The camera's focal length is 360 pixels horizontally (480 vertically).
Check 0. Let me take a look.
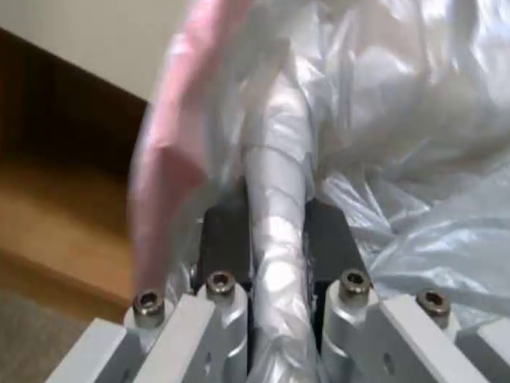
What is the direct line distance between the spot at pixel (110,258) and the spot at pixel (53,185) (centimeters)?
about 13.2 centimetres
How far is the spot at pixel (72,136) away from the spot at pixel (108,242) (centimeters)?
about 20.4 centimetres
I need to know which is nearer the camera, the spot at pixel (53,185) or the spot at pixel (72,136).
the spot at pixel (53,185)
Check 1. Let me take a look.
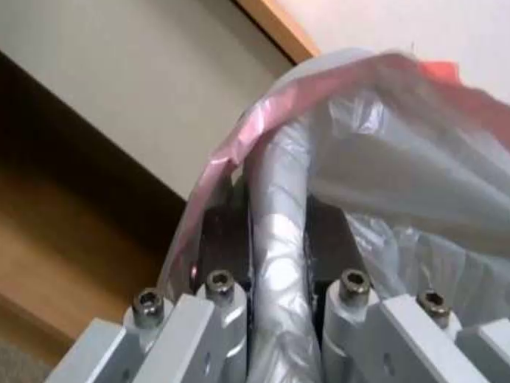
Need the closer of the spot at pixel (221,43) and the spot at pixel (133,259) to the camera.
the spot at pixel (221,43)
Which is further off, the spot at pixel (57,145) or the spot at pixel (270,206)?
the spot at pixel (57,145)
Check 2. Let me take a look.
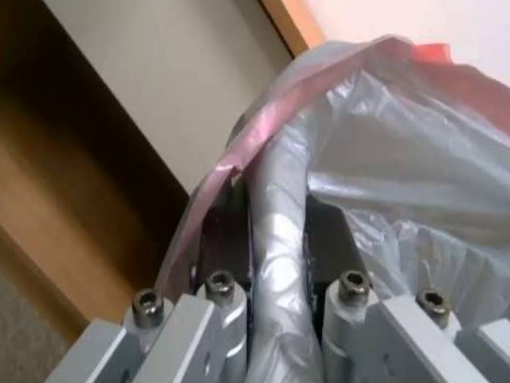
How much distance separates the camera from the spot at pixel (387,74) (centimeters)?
about 13.5 centimetres
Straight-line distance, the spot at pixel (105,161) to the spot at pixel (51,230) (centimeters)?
about 15.4 centimetres
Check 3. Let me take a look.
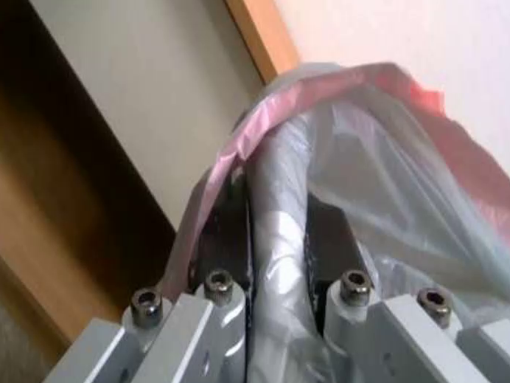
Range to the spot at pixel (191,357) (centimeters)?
about 7.2 centimetres
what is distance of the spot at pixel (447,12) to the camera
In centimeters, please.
about 60.1 centimetres
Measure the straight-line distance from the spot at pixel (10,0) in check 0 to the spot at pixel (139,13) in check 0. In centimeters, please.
about 11.7 centimetres
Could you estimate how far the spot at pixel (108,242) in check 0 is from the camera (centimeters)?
about 49.8 centimetres
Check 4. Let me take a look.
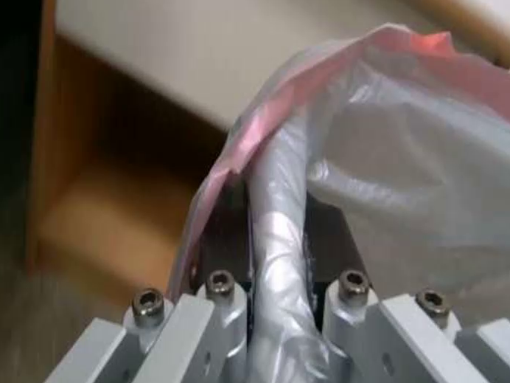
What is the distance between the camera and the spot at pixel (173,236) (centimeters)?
about 52.3 centimetres
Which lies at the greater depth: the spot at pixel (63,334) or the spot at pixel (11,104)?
the spot at pixel (11,104)
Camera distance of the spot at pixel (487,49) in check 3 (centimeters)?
about 62.0 centimetres
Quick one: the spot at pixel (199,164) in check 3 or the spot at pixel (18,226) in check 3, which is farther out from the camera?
the spot at pixel (18,226) in check 3
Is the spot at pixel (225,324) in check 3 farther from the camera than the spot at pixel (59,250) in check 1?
nope
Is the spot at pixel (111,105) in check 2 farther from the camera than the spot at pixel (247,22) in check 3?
yep
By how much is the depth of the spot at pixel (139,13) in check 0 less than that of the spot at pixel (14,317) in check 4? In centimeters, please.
10.5 centimetres
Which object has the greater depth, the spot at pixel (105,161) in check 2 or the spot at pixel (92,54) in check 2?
the spot at pixel (105,161) in check 2
